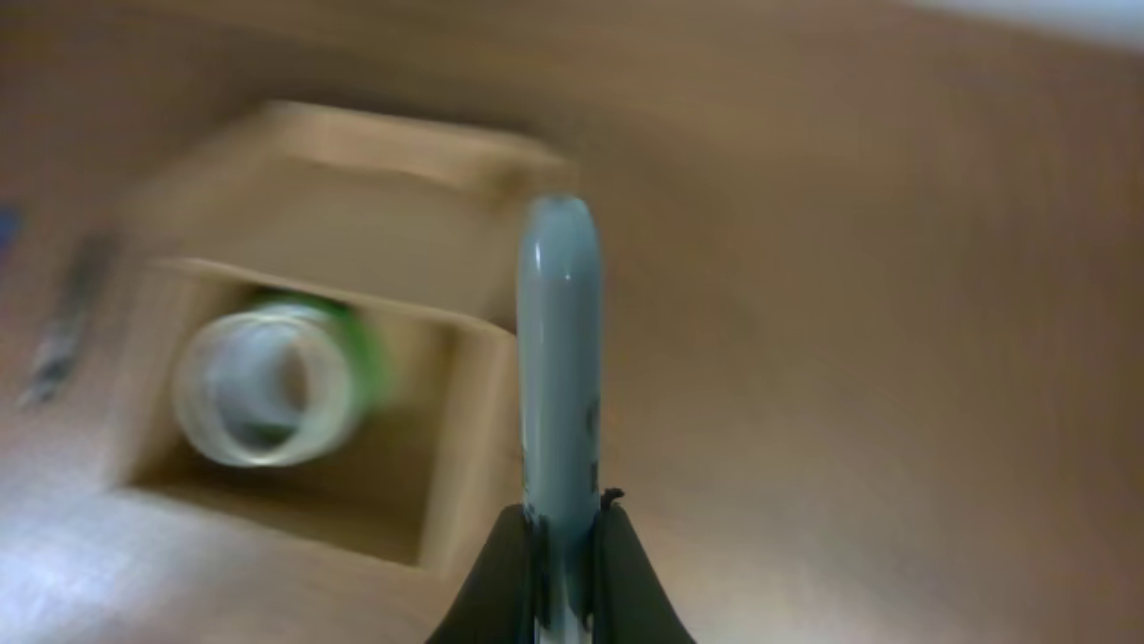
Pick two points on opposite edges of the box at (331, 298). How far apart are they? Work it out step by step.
Real size ~ 29.2 cm
Opposite edges: (288, 533), (366, 115)
Size in the image = sqrt((366 - 288)**2 + (533 - 115)**2) = 425 px
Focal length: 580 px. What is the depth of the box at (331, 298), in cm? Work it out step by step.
Distance = focal length * real size / size in the image = 580 * 29.2 / 425 = 39.8 cm
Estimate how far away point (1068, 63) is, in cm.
37.0
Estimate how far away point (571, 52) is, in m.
0.409
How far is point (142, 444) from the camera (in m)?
0.352
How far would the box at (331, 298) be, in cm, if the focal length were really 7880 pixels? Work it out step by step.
Distance = focal length * real size / size in the image = 7880 * 29.2 / 425 = 541.4 cm
